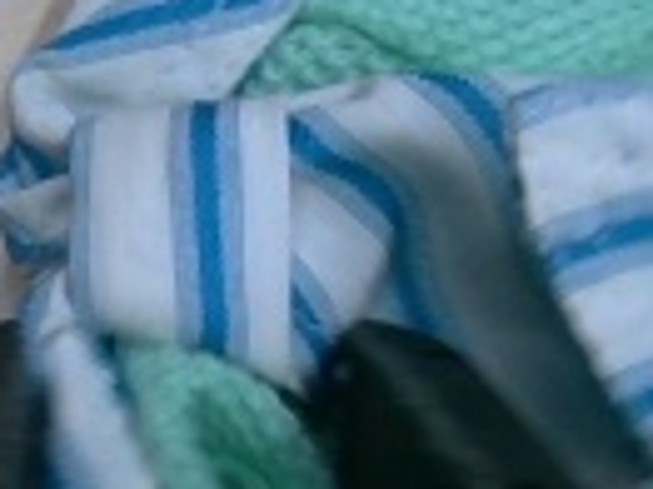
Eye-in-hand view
Distance of the surface at [550, 251] from the lens?
8 cm
Let me check the distance from the surface at [431, 67] to the surface at [82, 2].
3 cm
Need depth of the surface at [221, 67] from the camera.
10 cm
Tell me the distance from the camera to the surface at [301, 396].
9 cm
